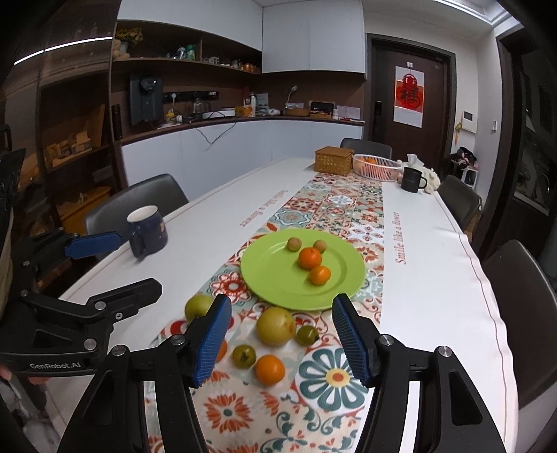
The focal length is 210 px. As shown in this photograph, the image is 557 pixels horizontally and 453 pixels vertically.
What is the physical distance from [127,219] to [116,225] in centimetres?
14.7

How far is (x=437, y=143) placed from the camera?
1.71 meters

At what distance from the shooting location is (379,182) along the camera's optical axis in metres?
0.87

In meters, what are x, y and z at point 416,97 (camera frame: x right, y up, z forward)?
(1.421, 1.501, 1.562)

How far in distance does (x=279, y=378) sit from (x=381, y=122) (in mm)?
2445

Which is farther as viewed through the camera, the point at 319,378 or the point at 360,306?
the point at 360,306

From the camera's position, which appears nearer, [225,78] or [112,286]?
[112,286]

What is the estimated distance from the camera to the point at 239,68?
1658 millimetres

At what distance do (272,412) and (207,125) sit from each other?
4.767ft

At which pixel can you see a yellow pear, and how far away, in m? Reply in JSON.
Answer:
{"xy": [276, 325], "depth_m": 0.236}

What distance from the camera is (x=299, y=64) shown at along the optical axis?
1496 mm

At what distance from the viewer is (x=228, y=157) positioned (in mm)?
1479

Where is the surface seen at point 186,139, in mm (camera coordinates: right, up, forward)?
(-564, 591, 1079)

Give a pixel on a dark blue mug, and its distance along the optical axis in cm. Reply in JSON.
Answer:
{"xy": [147, 231], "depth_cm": 38.7}

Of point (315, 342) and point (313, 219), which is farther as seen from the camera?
point (313, 219)

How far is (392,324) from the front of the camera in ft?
0.90

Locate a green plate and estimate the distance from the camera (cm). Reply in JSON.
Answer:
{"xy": [279, 279], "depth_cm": 35.5}

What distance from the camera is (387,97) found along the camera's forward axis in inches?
67.09

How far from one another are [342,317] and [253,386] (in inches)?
7.00

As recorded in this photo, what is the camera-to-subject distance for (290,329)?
23.7cm
